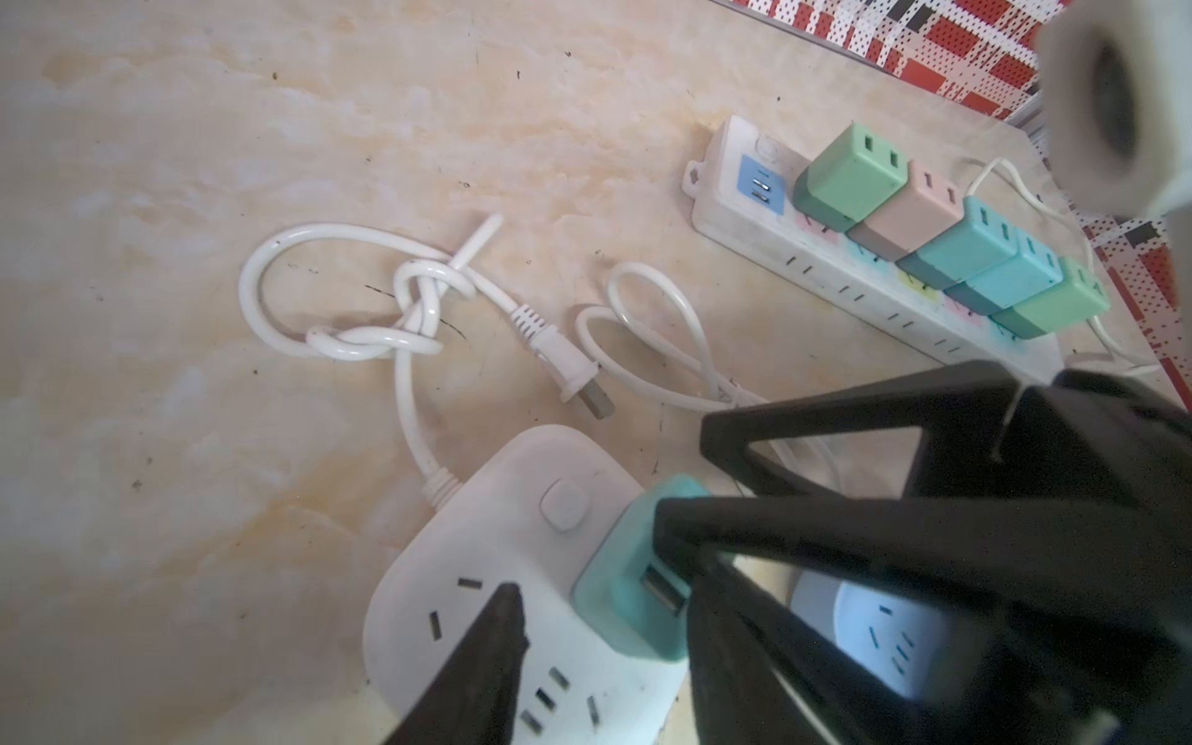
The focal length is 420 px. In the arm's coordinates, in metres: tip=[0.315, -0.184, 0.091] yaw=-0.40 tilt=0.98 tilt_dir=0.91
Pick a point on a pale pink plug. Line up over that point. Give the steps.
Pale pink plug: pixel (925, 208)
Going straight down, the gripper lands at: (547, 600)
Gap right in the picture ~ 0.198 m
Gap up in the picture ~ 0.185 m
Picture right, in the arm's axes = (cos(yaw), sin(yaw)) = (cos(-0.40), sin(-0.40)) = (0.921, -0.389)
Picture up, in the arm's axes = (-sin(yaw), cos(yaw)) = (0.389, 0.921)
Move = gap right * picture right + gap up * picture up = 0.198 * (0.921, -0.389) + 0.185 * (0.389, 0.921) = (0.254, 0.093) m
Target = tip + move = (0.315, -0.184) + (0.254, 0.093) = (0.569, -0.091) m
Length of the move = sqrt(0.254**2 + 0.093**2) = 0.270 m
Lined up already (within 0.02 m)? 0.270 >= 0.02, so no
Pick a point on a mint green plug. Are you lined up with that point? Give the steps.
Mint green plug: pixel (858, 169)
Going straight down, the gripper lands at: (547, 600)
Gap right in the picture ~ 0.152 m
Gap up in the picture ~ 0.196 m
Picture right, in the arm's axes = (cos(yaw), sin(yaw)) = (cos(-0.40), sin(-0.40)) = (0.921, -0.389)
Picture up, in the arm's axes = (-sin(yaw), cos(yaw)) = (0.389, 0.921)
Move = gap right * picture right + gap up * picture up = 0.152 * (0.921, -0.389) + 0.196 * (0.389, 0.921) = (0.216, 0.121) m
Target = tip + move = (0.315, -0.184) + (0.216, 0.121) = (0.531, -0.063) m
Length of the move = sqrt(0.216**2 + 0.121**2) = 0.248 m
Lined up (within 0.02 m)? 0.248 >= 0.02, so no
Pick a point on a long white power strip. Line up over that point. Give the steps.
Long white power strip: pixel (747, 172)
Going straight down, the gripper lands at: (547, 600)
Gap right in the picture ~ 0.110 m
Gap up in the picture ~ 0.219 m
Picture right, in the arm's axes = (cos(yaw), sin(yaw)) = (cos(-0.40), sin(-0.40)) = (0.921, -0.389)
Picture up, in the arm's axes = (-sin(yaw), cos(yaw)) = (0.389, 0.921)
Move = gap right * picture right + gap up * picture up = 0.110 * (0.921, -0.389) + 0.219 * (0.389, 0.921) = (0.187, 0.159) m
Target = tip + move = (0.315, -0.184) + (0.187, 0.159) = (0.502, -0.025) m
Length of the move = sqrt(0.187**2 + 0.159**2) = 0.245 m
Lined up already (within 0.02 m)? 0.245 >= 0.02, so no
